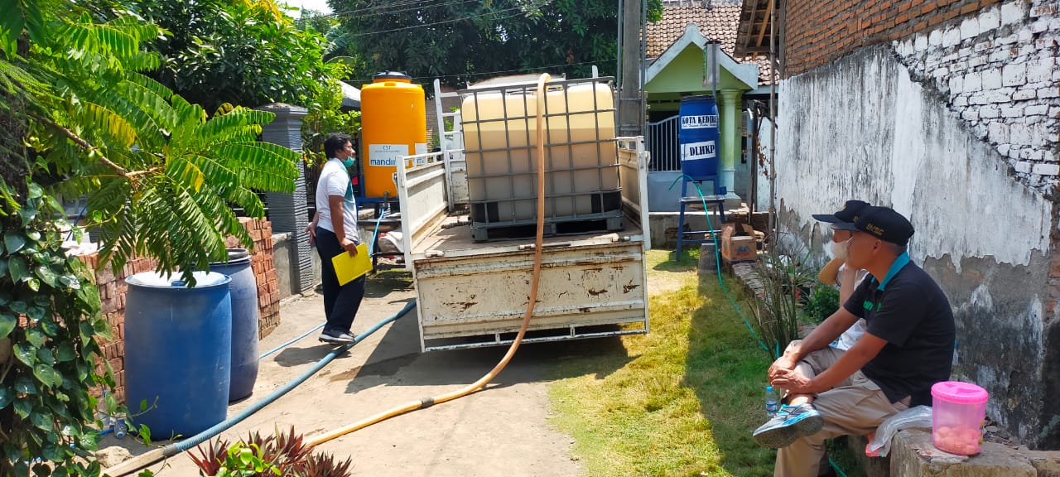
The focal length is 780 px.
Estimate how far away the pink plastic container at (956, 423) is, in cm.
269.9
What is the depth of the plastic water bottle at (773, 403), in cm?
402.3
